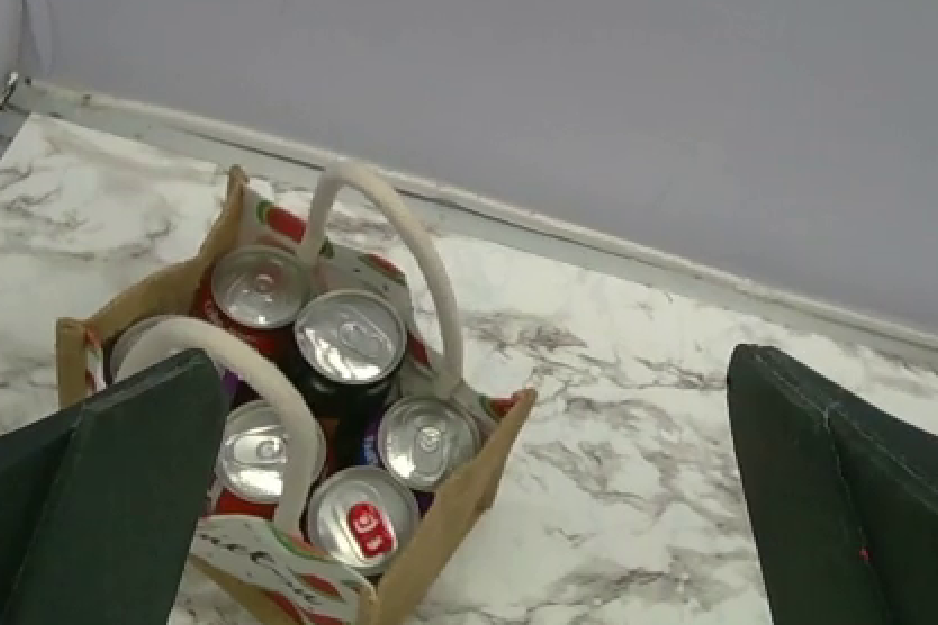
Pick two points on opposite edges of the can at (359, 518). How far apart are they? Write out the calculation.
Real size ≈ 4.5 cm
Endpoints: (333, 556), (390, 475)
Size in pixels = √((390 − 333)² + (556 − 475)²) = 99 px
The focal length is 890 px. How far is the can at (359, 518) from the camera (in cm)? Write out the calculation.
Depth = focal length × real size / size in pixels = 890 × 4.5 / 99 = 40.5 cm
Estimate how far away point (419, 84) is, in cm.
63.5
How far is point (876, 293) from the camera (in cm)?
75.0
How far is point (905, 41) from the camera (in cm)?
55.5
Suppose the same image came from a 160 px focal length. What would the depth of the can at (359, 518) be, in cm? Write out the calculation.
Depth = focal length × real size / size in pixels = 160 × 4.5 / 99 = 7.3 cm
